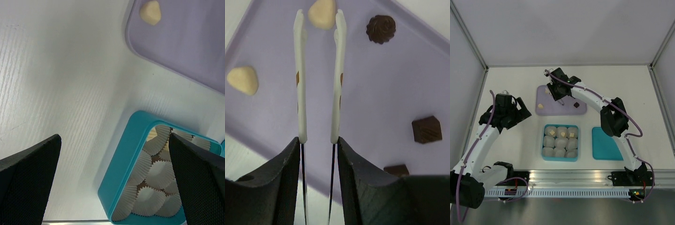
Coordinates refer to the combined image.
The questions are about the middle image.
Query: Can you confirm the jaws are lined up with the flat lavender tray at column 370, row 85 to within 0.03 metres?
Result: No.
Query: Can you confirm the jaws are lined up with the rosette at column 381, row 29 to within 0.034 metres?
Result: No.
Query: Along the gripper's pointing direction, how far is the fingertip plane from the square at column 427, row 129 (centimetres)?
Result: Close to 4.0 centimetres.
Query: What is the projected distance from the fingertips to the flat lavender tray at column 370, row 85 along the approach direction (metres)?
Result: 0.084 metres or so.
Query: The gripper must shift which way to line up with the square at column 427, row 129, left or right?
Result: Right!
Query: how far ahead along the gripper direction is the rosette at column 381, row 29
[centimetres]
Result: 10.5 centimetres more.
